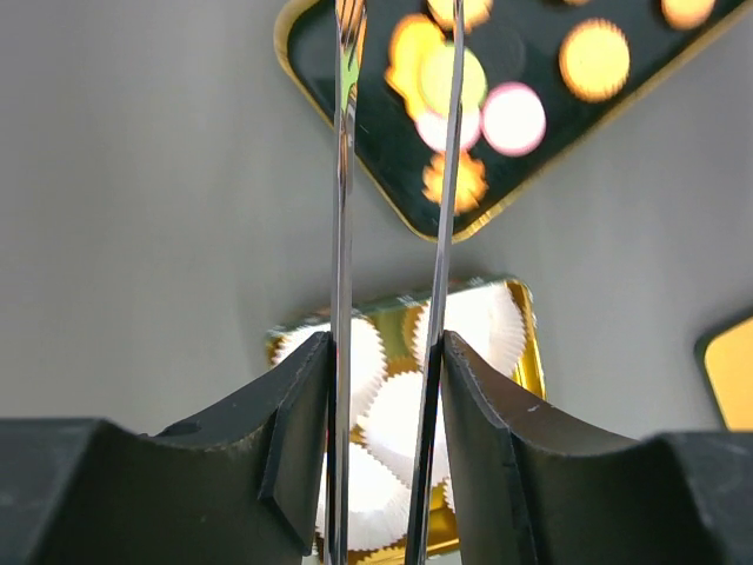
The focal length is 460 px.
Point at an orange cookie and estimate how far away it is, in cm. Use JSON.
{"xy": [594, 53], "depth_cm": 31.2}
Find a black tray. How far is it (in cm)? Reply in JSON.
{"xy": [515, 46], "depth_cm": 31.4}
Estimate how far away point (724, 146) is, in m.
0.344
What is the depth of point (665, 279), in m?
0.350
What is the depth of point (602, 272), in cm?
34.5
